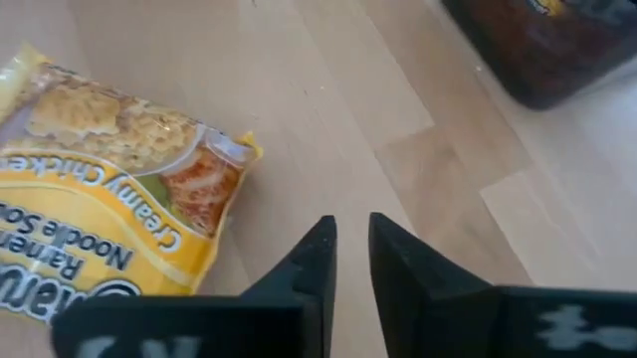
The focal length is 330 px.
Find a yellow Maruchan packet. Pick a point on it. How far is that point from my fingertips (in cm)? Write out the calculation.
Where the fingertips would meet: at (350, 234), depth ≈ 10.9 cm
Yellow Maruchan packet: at (122, 174), depth ≈ 14.4 cm
Forward = object depth − fingertip depth = 14.4 − 10.9 = 3.5 cm
Right of the fingertips ≈ -9.8 cm
Down from the fingertips ≈ -2.1 cm
Total distance = √(forward² + right² + down²) = √(3.5² + (-9.8)² + (-2.1)²) = 10.6 cm
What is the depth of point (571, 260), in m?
0.185
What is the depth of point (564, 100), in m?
0.210
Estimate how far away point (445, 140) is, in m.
0.205
